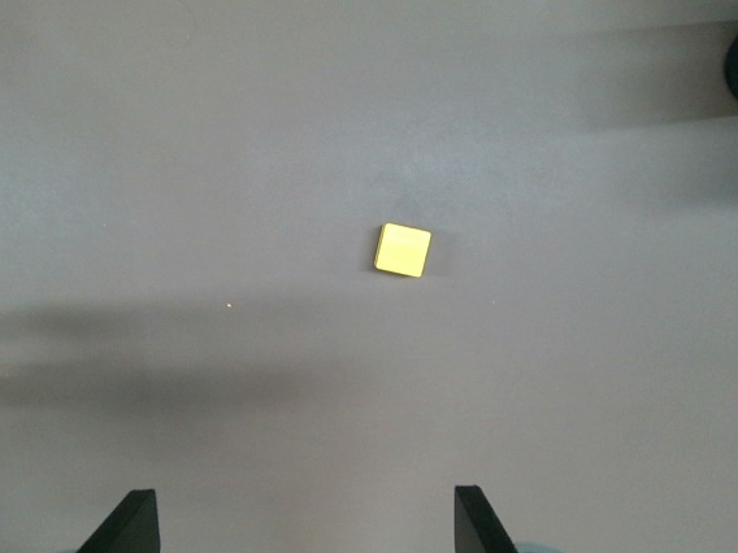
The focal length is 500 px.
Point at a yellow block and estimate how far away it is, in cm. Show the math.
Location: (404, 245)
Opposite edges: (378, 244), (426, 255)
Apparent size = sqrt((426 - 378)**2 + (255 - 244)**2) = 49 px
True size ~ 5.4 cm
Distance = focal length * true size / apparent size = 500 * 5.4 / 49 = 55.1 cm
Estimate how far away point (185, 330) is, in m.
0.607
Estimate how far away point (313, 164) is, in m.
0.570
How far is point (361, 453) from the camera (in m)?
0.630
